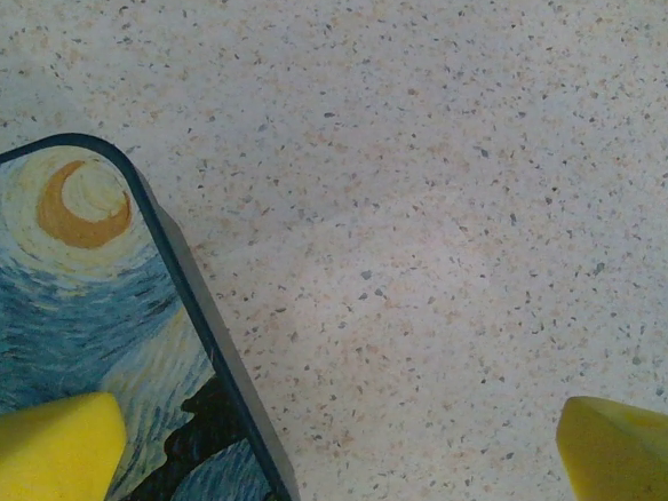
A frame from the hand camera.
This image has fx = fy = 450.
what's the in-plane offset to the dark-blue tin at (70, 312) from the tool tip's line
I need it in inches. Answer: Left by 2.2 in; up by 0.8 in.
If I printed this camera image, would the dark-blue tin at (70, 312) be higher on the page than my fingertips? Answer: Yes.
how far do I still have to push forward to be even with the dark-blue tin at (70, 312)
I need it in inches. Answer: 0.4 in.
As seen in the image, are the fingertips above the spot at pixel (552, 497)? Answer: Yes.
